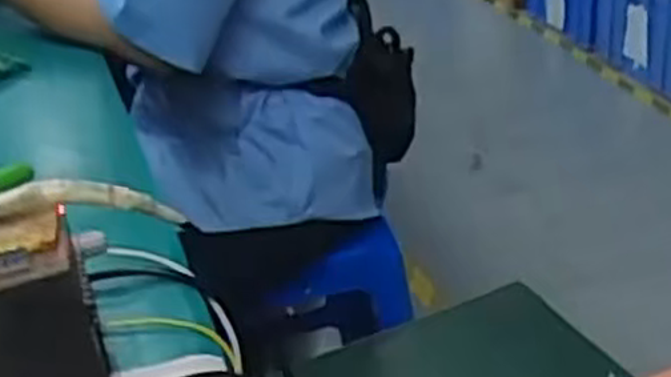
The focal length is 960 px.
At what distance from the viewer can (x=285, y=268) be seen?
3.572ft

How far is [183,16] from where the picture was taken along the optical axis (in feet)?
2.79

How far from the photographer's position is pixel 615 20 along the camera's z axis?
104.00 inches

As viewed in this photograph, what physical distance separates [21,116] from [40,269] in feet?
1.25

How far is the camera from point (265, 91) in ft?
3.31

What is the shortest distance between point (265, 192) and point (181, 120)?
0.12 meters

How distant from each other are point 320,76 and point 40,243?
63.8cm

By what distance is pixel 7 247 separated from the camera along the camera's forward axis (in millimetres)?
428

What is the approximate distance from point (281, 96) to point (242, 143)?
63mm

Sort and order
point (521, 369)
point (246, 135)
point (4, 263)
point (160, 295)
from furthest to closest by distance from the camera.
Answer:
point (246, 135), point (521, 369), point (160, 295), point (4, 263)

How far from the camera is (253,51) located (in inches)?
38.70

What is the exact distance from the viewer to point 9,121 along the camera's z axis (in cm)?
76.6

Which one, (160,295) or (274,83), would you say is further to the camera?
(274,83)

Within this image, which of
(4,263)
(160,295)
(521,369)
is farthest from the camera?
(521,369)

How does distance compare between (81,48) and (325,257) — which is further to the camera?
(325,257)

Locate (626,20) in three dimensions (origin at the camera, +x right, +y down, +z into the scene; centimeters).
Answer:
(79.3, -45.8, 258.0)

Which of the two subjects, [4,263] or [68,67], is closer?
[4,263]

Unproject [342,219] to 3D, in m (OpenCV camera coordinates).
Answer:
(0.009, 0.035, 1.085)

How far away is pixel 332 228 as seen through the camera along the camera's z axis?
42.59 inches

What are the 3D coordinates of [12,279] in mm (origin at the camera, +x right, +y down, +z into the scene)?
(-134, 39, 415)

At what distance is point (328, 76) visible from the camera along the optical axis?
105.6 centimetres

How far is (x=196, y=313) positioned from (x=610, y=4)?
2372 mm

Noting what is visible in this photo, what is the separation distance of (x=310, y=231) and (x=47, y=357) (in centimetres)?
64.2
